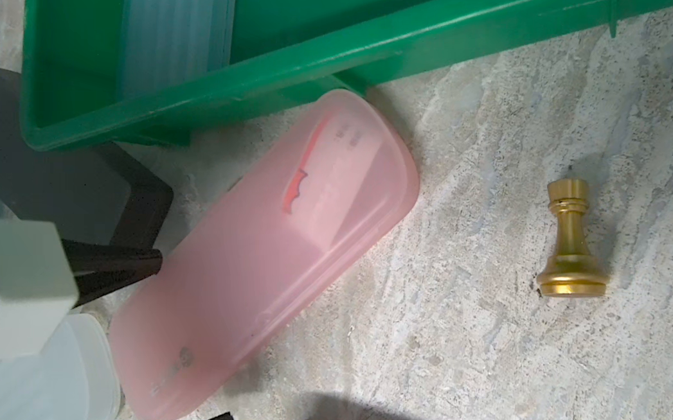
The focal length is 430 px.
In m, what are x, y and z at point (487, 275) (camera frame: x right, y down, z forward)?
(0.071, 0.029, 0.194)

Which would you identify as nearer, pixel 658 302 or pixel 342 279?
pixel 658 302

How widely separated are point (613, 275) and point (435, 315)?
0.09 meters

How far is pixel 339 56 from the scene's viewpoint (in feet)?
0.59

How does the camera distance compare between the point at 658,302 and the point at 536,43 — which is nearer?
the point at 658,302

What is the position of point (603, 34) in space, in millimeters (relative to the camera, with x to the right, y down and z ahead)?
(118, -74, 170)

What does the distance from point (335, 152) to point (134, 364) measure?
0.527 feet

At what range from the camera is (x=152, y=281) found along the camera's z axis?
11.18 inches

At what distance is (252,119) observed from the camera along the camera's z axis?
28.1cm

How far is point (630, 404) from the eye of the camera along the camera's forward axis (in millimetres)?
156

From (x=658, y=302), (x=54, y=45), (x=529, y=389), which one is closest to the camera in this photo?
(x=658, y=302)

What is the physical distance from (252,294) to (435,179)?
0.366ft

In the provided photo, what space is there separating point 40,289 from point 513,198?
0.577 feet

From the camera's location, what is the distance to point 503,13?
14.6 cm

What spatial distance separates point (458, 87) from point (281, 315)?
0.468 ft

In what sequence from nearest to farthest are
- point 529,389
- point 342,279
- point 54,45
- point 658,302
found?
point 658,302 < point 529,389 < point 342,279 < point 54,45

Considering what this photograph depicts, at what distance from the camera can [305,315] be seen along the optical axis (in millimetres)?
249

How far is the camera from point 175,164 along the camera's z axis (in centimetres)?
31.5

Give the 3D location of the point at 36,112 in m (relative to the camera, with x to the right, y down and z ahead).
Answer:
(-0.155, -0.050, 0.287)

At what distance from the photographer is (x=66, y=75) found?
299mm

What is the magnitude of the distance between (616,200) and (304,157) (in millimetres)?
152

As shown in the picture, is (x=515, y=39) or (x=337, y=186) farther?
(x=337, y=186)

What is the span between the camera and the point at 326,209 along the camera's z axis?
226mm
